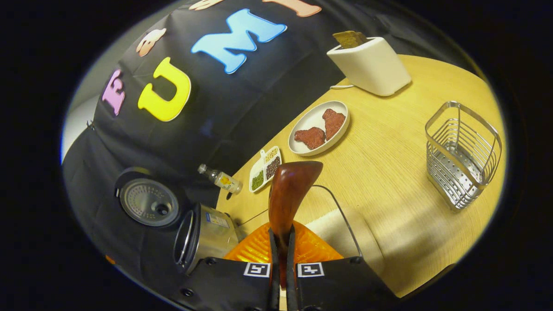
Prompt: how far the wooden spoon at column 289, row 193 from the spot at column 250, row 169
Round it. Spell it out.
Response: Fifty-nine centimetres

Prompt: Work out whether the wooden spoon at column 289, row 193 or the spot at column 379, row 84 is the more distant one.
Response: The spot at column 379, row 84

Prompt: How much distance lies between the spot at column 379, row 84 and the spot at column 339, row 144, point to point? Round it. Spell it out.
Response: Twenty-one centimetres

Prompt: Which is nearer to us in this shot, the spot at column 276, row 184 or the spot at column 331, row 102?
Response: The spot at column 276, row 184

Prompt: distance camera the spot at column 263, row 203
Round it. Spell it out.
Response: Forty-one centimetres

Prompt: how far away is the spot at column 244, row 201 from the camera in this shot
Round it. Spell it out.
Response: Fifty-one centimetres

